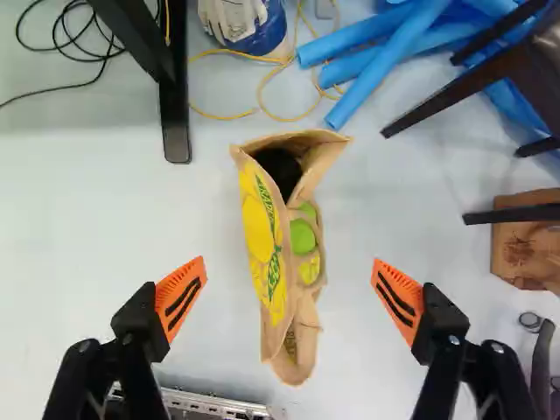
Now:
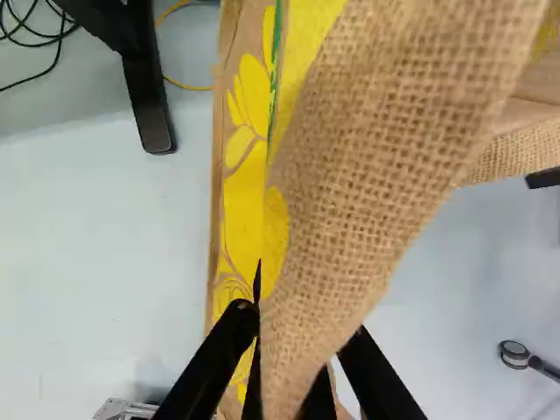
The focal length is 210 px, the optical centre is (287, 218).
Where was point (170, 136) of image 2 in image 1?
[188, 151]
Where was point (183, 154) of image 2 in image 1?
[197, 166]
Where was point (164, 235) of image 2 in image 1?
[170, 230]
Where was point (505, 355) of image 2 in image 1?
hidden
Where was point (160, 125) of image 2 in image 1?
[182, 142]
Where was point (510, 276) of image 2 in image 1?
[450, 294]
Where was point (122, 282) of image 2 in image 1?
[125, 267]
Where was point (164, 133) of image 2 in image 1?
[184, 148]
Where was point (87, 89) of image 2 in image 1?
[123, 104]
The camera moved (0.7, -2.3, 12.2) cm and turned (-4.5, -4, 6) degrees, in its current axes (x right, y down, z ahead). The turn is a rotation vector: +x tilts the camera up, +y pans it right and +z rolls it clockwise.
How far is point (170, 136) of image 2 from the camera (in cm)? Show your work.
Match in image 1: (188, 151)
Lens distortion: small
With the camera's turn undone = (188, 151) rotated by (4.5, 4, -6) degrees = (196, 145)
Disparity in x = 196 - 170 = 26 px
Pixels from centre = 196 - 287 = -91 px
Depth = (focal length * move right - pixels from centre * move ahead) / disparity = (210 * 0.7 - (-91) * 12.2) / 26 = (147 - (-1110.2)) / 26 = 1257.2 / 26 = 48.4 cm
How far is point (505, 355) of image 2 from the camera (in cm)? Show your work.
Match in image 1: hidden, so can't triangulate
Depth ≈ 58.5 cm
